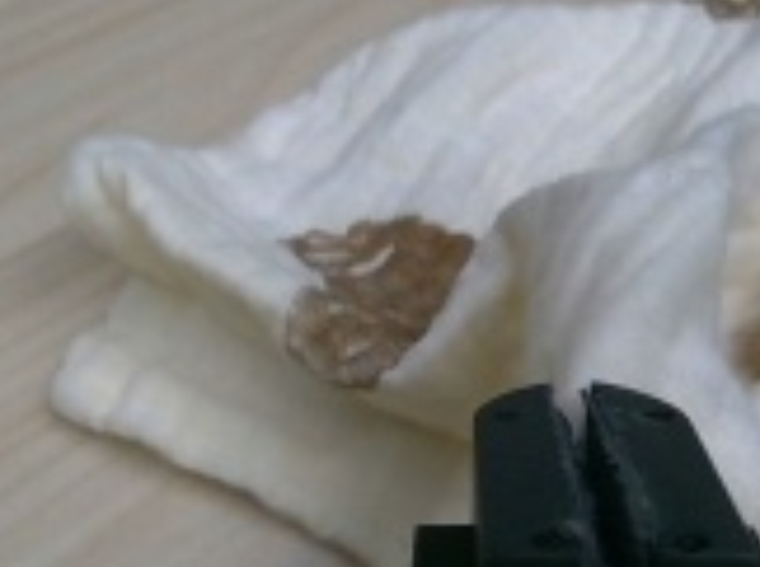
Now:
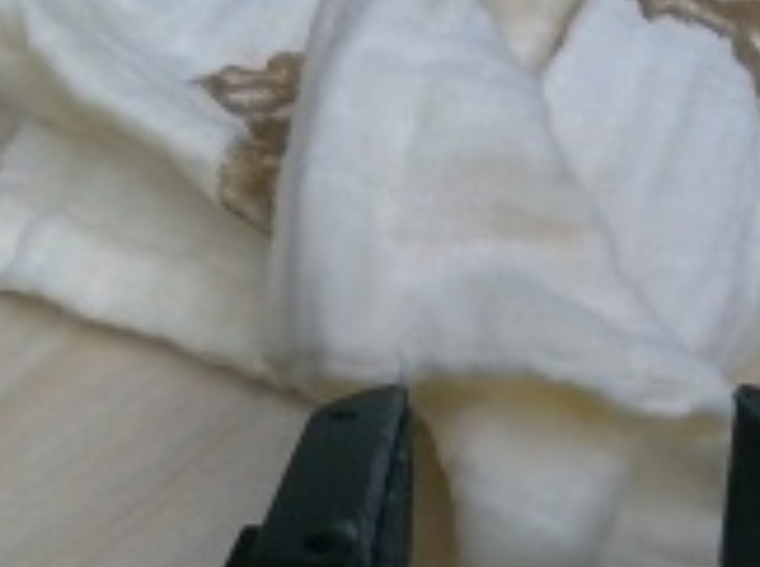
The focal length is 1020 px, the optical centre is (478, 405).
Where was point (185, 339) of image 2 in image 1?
[266, 494]
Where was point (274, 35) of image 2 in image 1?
[357, 205]
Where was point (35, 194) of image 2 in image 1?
[138, 346]
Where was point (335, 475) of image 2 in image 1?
on the gripper
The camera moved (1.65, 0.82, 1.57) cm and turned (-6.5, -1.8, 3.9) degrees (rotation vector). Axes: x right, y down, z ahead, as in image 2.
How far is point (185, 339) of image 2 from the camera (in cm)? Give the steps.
Same point in image 1: (266, 494)
Lens distortion: small
Corrected for the turn = (266, 494) rotated by (6.5, 1.8, -3.9) degrees = (303, 391)
Parallax in x = 303 − 185 = 118 px
Pixels from centre = 303 − 478 = -175 px
Depth = (focal length × move right − pixels from centre × move ahead) / parallax = (1020 × 1.65 − (-175) × 1.57) / 118 = (1683 − (-274.75)) / 118 = 1957.75 / 118 = 16.6 cm
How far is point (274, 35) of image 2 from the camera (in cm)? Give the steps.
Same point in image 1: (357, 205)
Lens distortion: small
Corrected for the turn = (357, 205) rotated by (6.5, 1.8, -3.9) degrees = (369, 91)
Parallax in x = 369 − 274 = 95 px
Pixels from centre = 369 − 478 = -109 px
Depth = (focal length × move right − pixels from centre × move ahead) / parallax = (1020 × 1.65 − (-109) × 1.57) / 95 = (1683 − (-171.13)) / 95 = 1854.13 / 95 = 19.5 cm
